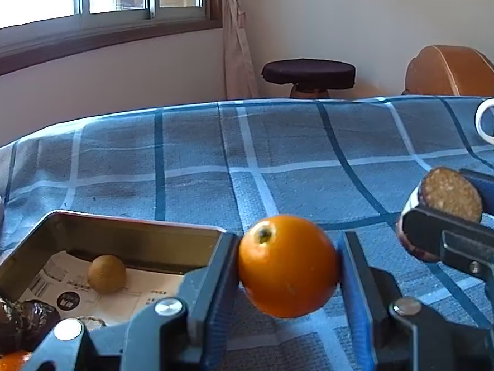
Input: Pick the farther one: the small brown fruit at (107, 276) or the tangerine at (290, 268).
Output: small brown fruit
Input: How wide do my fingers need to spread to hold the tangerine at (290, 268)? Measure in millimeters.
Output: 31
